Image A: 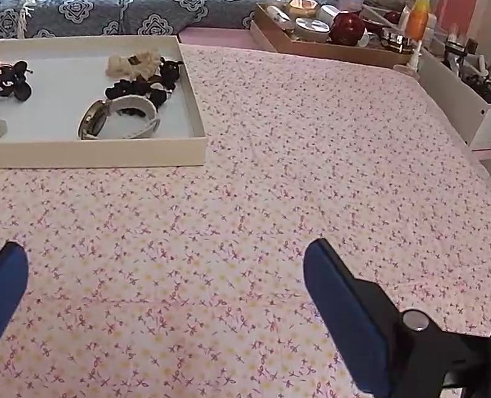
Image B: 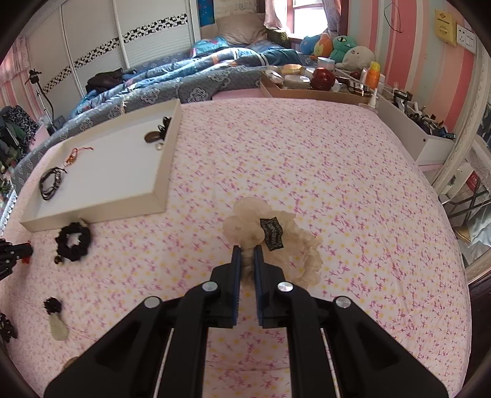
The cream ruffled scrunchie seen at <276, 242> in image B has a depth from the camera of 12.2 cm.
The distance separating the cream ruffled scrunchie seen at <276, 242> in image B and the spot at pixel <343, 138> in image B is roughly 23.1 cm.
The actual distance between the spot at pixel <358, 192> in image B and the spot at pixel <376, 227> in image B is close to 4.8 cm.
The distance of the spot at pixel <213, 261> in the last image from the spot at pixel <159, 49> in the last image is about 275.3 cm.
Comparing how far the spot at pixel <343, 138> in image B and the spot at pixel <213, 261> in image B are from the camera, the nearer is the spot at pixel <213, 261> in image B.
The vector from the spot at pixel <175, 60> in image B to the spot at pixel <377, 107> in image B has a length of 222.9 cm.
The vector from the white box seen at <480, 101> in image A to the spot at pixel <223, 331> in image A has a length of 64.0 cm.
